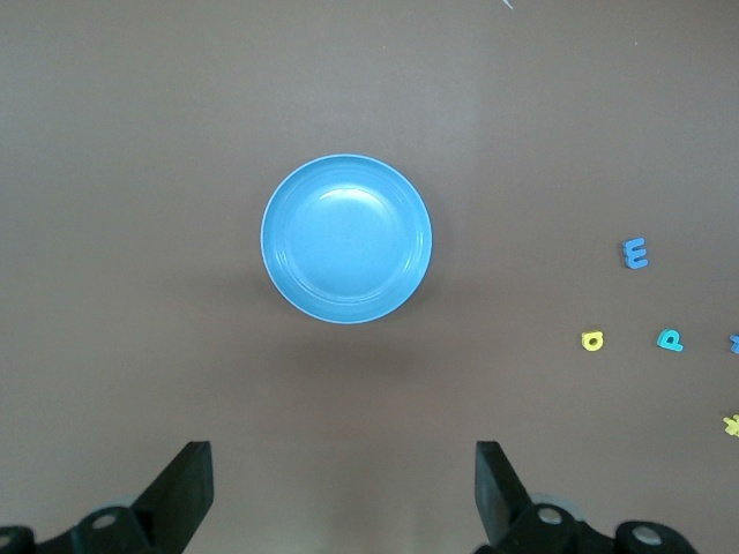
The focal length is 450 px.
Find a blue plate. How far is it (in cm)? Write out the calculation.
Pixel: (346, 238)
Edge pixels: (260, 239), (432, 239)
Apparent span = 432 - 260 = 172 px
True span ≈ 19.8 cm
Depth = focal length * true span / apparent span = 450 * 19.8 / 172 = 51.8 cm
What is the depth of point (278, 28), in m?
0.49
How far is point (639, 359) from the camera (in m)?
0.58
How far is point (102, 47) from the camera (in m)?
0.49
